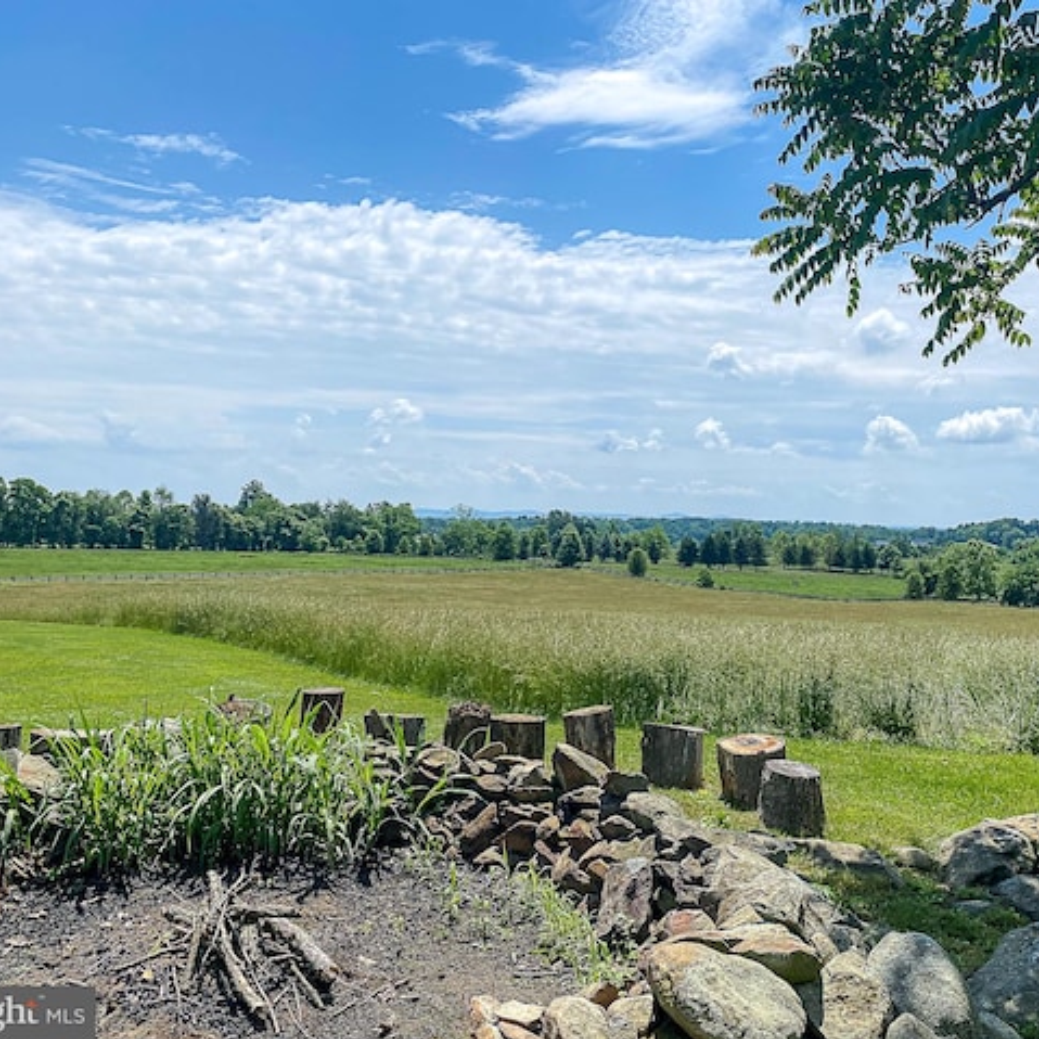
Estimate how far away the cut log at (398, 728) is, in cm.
550.8
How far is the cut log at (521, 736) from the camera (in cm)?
546.9
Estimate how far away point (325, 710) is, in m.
5.660
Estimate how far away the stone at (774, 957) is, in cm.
285.9
